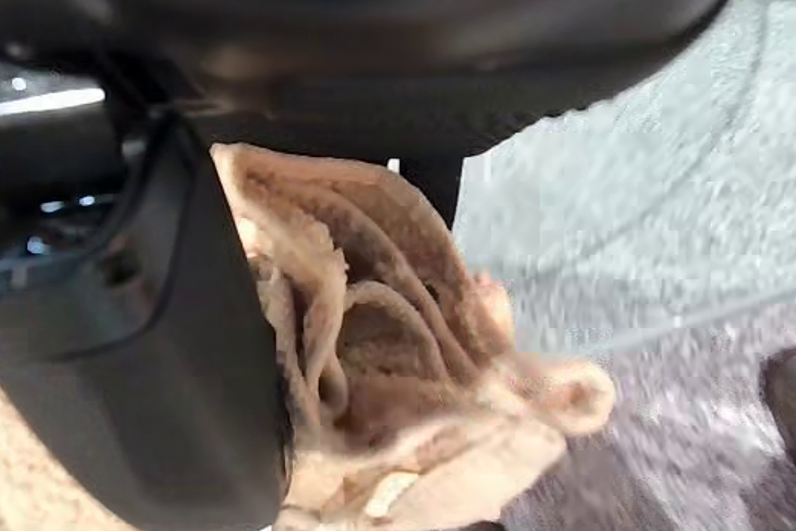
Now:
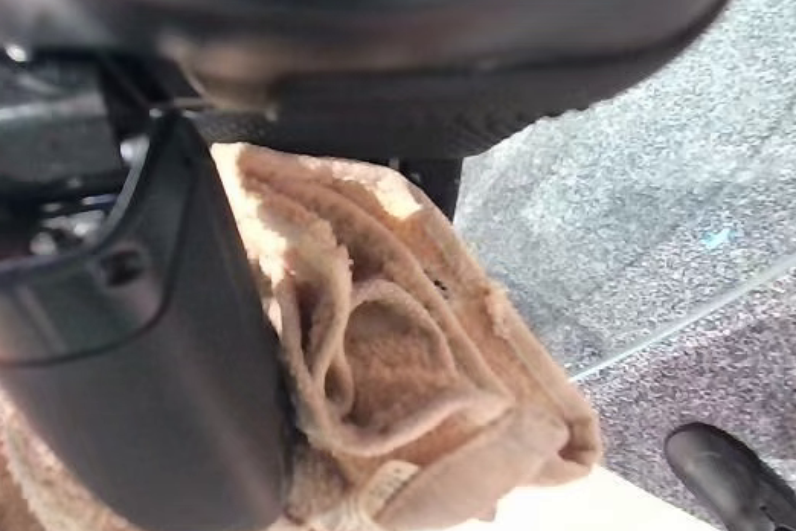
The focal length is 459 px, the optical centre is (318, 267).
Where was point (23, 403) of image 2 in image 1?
on the gripper
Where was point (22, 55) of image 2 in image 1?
moved
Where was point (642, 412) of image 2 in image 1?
hidden
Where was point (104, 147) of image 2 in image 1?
on the gripper
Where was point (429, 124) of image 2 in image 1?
on the gripper
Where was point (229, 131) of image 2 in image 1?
on the gripper
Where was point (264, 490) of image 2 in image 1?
moved
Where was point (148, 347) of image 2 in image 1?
on the gripper
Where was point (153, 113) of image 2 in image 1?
on the gripper
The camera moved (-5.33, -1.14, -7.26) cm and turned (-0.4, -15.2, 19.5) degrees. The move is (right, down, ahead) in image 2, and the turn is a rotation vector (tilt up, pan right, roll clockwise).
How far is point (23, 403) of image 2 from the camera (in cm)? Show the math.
In image 1: it moves with the camera, so can't triangulate
Depth ≈ 6.5 cm
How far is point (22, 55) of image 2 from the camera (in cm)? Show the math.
In image 1: it moved, so can't triangulate
Depth ≈ 5.0 cm
